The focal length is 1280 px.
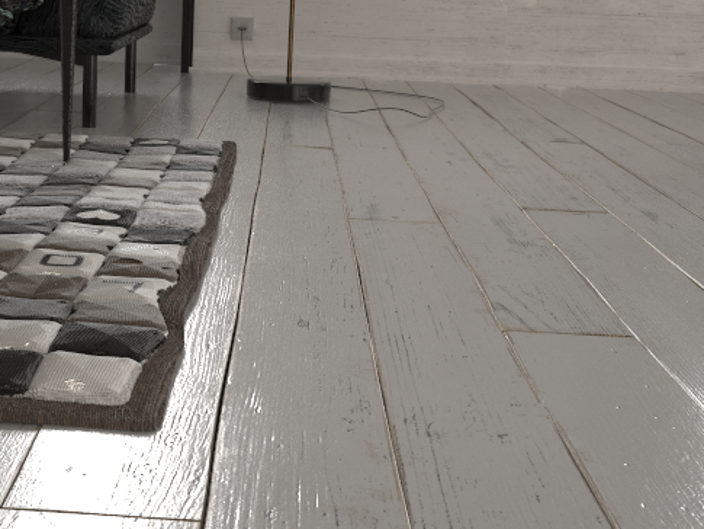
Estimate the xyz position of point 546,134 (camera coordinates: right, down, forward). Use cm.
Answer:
(50, -34, 337)

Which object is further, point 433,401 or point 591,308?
point 591,308

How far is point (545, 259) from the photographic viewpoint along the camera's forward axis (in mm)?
1937

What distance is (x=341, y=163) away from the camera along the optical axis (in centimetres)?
275

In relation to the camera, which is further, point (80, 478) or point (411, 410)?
point (411, 410)

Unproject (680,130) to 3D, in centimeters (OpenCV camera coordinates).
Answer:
(89, -37, 360)

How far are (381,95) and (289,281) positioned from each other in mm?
2512

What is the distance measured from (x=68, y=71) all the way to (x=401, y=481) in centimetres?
156

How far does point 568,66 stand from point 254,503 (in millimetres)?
3910

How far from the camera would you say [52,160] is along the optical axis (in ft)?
8.12

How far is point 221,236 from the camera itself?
197 centimetres

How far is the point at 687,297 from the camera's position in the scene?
1781 millimetres

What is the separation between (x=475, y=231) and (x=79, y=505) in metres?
1.21

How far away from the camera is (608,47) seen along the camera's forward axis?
4.72m

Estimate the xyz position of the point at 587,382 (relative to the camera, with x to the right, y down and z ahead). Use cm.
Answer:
(24, 12, 138)

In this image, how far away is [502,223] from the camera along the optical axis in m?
2.19

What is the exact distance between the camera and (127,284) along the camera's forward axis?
1.54m

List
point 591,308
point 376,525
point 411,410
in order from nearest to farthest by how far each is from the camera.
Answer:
point 376,525 < point 411,410 < point 591,308

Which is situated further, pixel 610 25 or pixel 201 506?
pixel 610 25

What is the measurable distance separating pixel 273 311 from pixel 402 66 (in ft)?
10.6

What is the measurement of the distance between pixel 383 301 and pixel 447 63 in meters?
3.16

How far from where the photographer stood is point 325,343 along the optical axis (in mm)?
1459

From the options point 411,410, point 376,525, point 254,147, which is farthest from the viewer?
point 254,147
